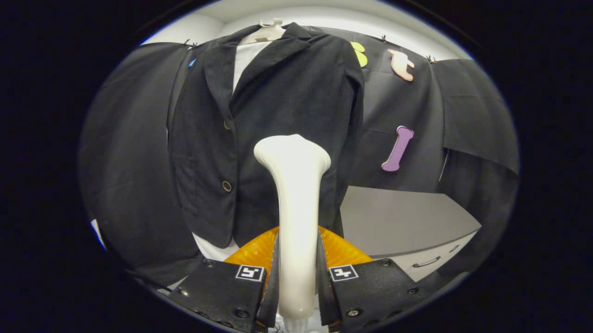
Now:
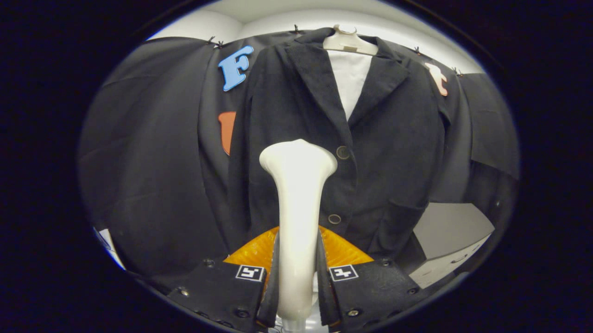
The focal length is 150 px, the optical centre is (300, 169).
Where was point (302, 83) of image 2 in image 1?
[206, 79]
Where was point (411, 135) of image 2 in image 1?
[298, 103]
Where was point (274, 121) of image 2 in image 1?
[187, 110]
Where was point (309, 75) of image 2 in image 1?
[210, 72]
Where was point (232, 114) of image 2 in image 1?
hidden
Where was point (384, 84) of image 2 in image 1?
[267, 62]
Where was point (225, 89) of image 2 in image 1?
hidden
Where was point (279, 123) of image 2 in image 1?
[189, 111]
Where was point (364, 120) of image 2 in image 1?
[244, 97]
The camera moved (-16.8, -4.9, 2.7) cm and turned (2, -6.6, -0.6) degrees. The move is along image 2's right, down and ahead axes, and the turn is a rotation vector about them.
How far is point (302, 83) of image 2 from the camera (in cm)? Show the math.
Match in image 1: (206, 79)
Lens distortion: too large to triangulate
Estimated depth: about 20.2 cm
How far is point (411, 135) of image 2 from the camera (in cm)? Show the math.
Match in image 1: (298, 103)
Lens distortion: too large to triangulate
Estimated depth: about 19.8 cm
